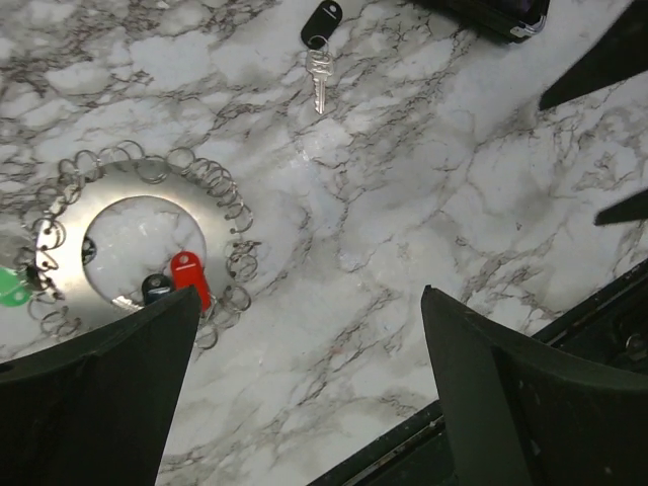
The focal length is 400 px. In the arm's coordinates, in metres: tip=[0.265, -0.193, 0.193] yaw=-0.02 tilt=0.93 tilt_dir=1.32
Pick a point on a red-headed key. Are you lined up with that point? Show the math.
Red-headed key: pixel (189, 275)
Where the gripper would land if lowered vertically: (254, 276)
Error right in the picture ≈ -0.050 m
Error up in the picture ≈ 0.001 m
Picture right, in the arm's axes = (cos(yaw), sin(yaw)) = (cos(-0.02), sin(-0.02)) = (1.000, -0.020)
Picture up, in the arm's axes = (-sin(yaw), cos(yaw)) = (0.020, 1.000)
Move = error right · picture right + error up · picture up = -0.050 · (1.000, -0.020) + 0.001 · (0.020, 1.000) = (-0.050, 0.002) m
Goal = tip + move = (0.265, -0.193) + (-0.050, 0.002) = (0.215, -0.191) m
Distance to move = √((-0.050)² + 0.002²) = 0.050 m
Lined up (within 0.02 m)? 0.050 ≥ 0.02, so no
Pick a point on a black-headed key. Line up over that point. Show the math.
Black-headed key: pixel (155, 287)
Where the gripper would land if lowered vertically: (254, 276)
Error right in the picture ≈ -0.074 m
Error up in the picture ≈ -0.006 m
Picture right, in the arm's axes = (cos(yaw), sin(yaw)) = (cos(-0.02), sin(-0.02)) = (1.000, -0.020)
Picture up, in the arm's axes = (-sin(yaw), cos(yaw)) = (0.020, 1.000)
Move = error right · picture right + error up · picture up = -0.074 · (1.000, -0.020) + (-0.006) · (0.020, 1.000) = (-0.074, -0.005) m
Goal = tip + move = (0.265, -0.193) + (-0.074, -0.005) = (0.191, -0.198) m
Distance to move = √((-0.074)² + (-0.005)²) = 0.074 m
Lined up before the move (within 0.02 m)? 0.074 ≥ 0.02, so no
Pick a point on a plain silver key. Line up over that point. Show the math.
Plain silver key: pixel (319, 76)
Where the gripper would land if lowered vertically: (254, 276)
Error right in the picture ≈ 0.053 m
Error up in the picture ≈ 0.167 m
Picture right, in the arm's axes = (cos(yaw), sin(yaw)) = (cos(-0.02), sin(-0.02)) = (1.000, -0.020)
Picture up, in the arm's axes = (-sin(yaw), cos(yaw)) = (0.020, 1.000)
Move = error right · picture right + error up · picture up = 0.053 · (1.000, -0.020) + 0.167 · (0.020, 1.000) = (0.056, 0.166) m
Goal = tip + move = (0.265, -0.193) + (0.056, 0.166) = (0.321, -0.027) m
Distance to move = √(0.056² + 0.166²) = 0.175 m
Lined up before the move (within 0.02 m)? 0.175 ≥ 0.02, so no
